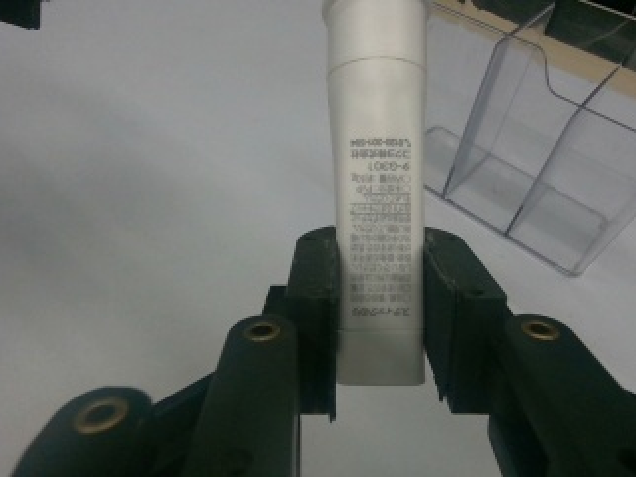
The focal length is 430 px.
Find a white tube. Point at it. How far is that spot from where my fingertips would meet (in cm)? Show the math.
Where the fingertips would meet: pixel (373, 263), depth ~ 11.2 cm
White tube: pixel (376, 179), depth ~ 8.1 cm
Ahead = object depth - fingertip depth = 8.1 - 11.2 = -3.1 cm
Right of the fingertips ~ -0.2 cm
Down from the fingertips ~ -1.7 cm
Distance = sqrt(ahead**2 + right**2 + down**2) = sqrt((-3.1)**2 + (-0.2)**2 + (-1.7)**2) = 3.5 cm
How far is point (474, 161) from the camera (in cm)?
22.5
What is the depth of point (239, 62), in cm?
33.4
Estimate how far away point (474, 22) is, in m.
0.183
